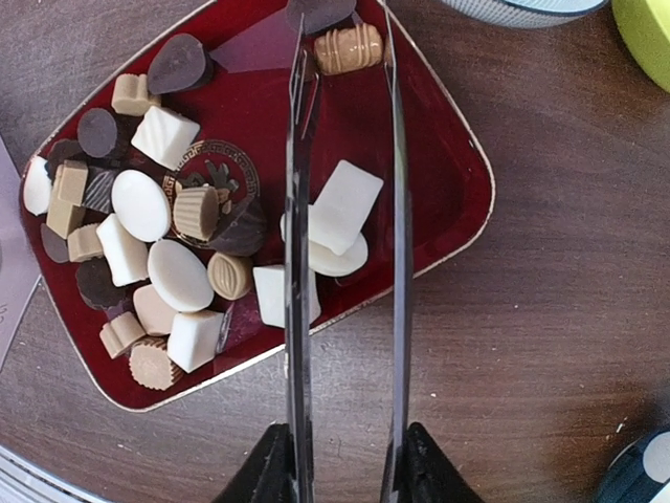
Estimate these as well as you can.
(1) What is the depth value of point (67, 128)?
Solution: In camera coordinates, point (67, 128) has a depth of 0.153 m.
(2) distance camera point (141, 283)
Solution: The depth of point (141, 283) is 0.170 m.
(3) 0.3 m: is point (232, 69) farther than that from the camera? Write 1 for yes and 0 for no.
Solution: 0
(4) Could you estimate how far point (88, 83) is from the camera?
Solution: Point (88, 83) is at a depth of 0.170 m.
